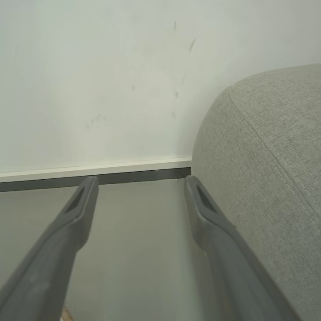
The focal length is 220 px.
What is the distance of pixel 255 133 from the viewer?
0.230 metres

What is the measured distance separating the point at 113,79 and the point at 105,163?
8.66 inches

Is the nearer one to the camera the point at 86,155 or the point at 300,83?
the point at 300,83

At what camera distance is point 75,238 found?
3.20 inches

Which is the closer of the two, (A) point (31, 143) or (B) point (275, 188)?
(B) point (275, 188)

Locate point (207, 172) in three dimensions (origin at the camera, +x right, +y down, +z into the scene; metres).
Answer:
(0.064, 0.017, 0.308)

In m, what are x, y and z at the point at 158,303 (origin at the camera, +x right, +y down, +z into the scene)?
(-0.004, 0.270, 0.389)

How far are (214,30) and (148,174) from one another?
35.5 cm

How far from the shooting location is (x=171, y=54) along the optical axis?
425 mm

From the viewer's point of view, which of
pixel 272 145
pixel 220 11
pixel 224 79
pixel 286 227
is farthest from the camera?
pixel 224 79

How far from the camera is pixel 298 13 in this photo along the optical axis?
15.45 inches

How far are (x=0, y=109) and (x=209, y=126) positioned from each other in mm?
461

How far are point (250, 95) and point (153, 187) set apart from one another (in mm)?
399

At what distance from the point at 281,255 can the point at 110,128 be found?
17.23 inches

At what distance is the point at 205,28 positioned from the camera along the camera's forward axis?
1.318 ft

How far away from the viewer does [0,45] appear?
1.304 feet

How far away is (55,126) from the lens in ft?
1.653

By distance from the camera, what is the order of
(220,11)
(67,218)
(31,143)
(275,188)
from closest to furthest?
(67,218)
(275,188)
(220,11)
(31,143)

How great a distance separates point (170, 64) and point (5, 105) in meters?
0.367

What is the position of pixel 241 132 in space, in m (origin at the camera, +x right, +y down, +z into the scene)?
(0.088, -0.031, 0.246)

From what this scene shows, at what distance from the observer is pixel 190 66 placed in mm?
439

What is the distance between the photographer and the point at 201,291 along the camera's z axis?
0.395 metres
